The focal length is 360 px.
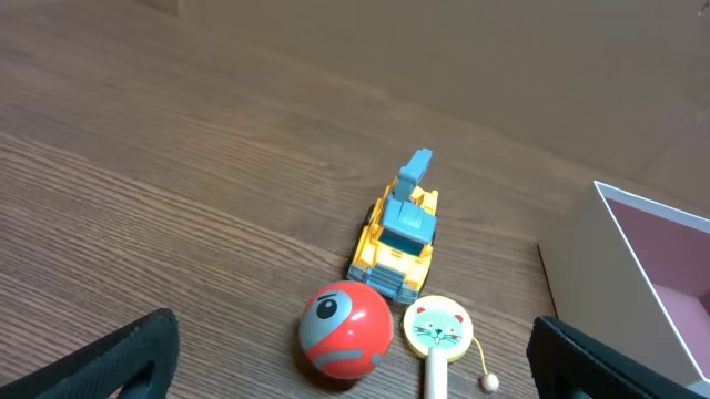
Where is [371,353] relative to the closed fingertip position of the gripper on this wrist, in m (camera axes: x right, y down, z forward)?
(0.009, 0.054, 0.111)

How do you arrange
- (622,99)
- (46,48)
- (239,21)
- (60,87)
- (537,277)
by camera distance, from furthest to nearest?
(239,21) > (622,99) > (46,48) > (60,87) > (537,277)

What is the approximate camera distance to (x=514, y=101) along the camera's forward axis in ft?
1.850

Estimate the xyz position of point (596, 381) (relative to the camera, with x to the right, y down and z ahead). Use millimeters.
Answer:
(47, 36, 70)

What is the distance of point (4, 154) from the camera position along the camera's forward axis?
29.8cm

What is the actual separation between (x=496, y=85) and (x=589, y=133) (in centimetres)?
16.9

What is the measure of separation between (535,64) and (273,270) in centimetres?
48.0

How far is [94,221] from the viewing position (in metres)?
0.273

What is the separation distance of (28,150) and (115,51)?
0.225 m

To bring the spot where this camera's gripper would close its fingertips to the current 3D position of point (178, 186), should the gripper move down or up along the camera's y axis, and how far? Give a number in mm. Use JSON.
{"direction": "up", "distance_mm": 46}

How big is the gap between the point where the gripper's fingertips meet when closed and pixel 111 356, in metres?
0.054

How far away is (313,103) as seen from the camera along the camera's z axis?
50.3 cm

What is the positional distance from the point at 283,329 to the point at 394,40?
46.3 centimetres

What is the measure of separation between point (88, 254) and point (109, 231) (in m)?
0.024

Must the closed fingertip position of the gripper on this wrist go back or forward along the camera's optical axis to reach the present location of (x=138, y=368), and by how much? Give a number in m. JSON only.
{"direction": "back", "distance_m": 0.017}

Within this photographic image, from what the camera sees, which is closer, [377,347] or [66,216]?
[377,347]

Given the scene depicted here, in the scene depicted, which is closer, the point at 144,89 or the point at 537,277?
the point at 537,277

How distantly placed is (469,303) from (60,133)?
1.324ft

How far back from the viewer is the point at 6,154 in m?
0.298

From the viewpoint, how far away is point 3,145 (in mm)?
304

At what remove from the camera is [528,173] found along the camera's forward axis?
520mm

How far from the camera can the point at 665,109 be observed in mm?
520

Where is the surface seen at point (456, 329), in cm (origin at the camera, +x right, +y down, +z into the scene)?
(7.2, 9.4, 26.2)

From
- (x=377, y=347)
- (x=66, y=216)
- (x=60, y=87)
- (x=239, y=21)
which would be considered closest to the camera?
(x=377, y=347)

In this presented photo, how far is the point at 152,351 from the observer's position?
83 mm

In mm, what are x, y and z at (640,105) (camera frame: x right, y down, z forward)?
(417, -140, 525)

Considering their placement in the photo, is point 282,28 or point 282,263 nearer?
point 282,263
